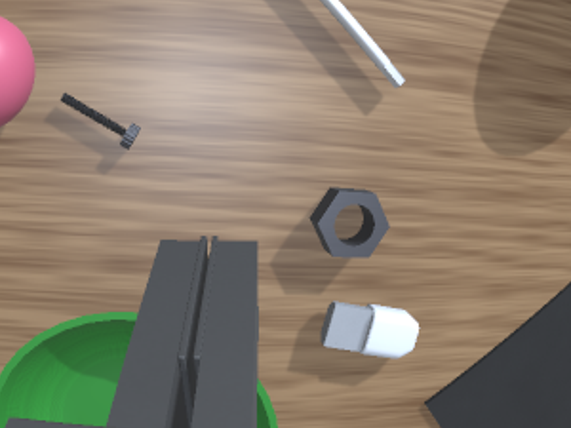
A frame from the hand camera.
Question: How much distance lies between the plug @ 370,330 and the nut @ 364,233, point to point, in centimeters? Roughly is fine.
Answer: 4

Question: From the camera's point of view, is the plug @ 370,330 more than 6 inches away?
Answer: Yes

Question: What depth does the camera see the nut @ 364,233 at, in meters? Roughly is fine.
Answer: 0.23

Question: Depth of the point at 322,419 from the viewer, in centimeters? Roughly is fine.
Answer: 24

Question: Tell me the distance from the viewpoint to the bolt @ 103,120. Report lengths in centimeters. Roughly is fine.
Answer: 20

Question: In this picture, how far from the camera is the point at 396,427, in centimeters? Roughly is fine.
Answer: 25

